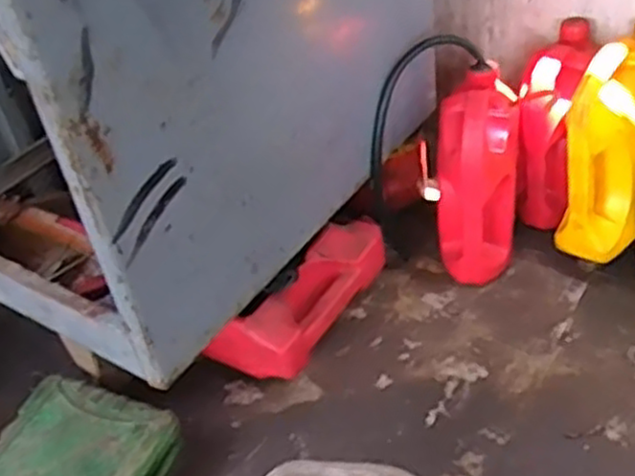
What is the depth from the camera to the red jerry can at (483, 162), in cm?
115.1
